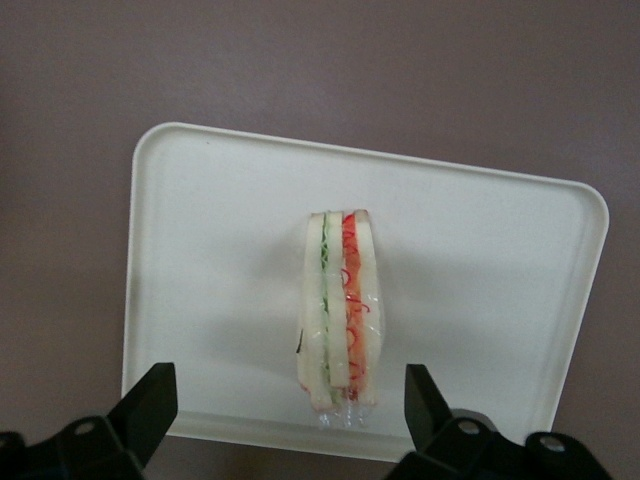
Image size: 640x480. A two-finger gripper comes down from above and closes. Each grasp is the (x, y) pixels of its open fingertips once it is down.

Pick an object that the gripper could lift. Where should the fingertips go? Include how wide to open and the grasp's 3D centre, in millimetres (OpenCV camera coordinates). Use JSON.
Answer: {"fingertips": [[286, 307], [394, 313]], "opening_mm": 80, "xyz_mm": [13, 49, 287]}

